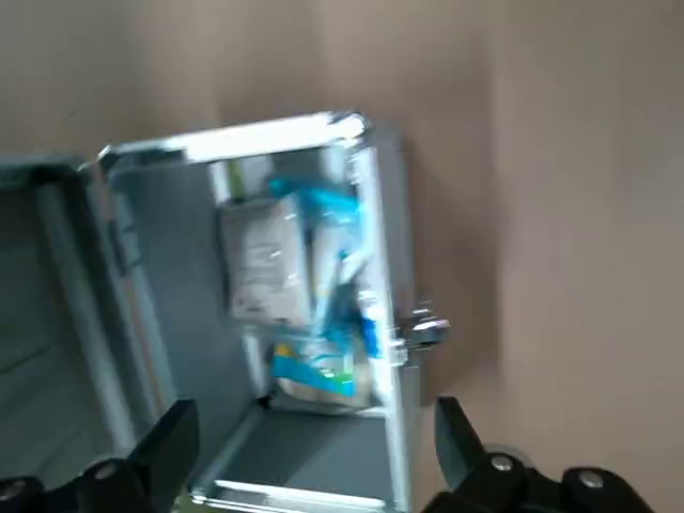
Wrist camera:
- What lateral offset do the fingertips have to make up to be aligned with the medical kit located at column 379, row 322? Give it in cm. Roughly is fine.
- 3 centimeters to the right
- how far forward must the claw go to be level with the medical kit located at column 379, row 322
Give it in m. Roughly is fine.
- 0.07 meters
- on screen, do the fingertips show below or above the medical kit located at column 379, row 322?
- below
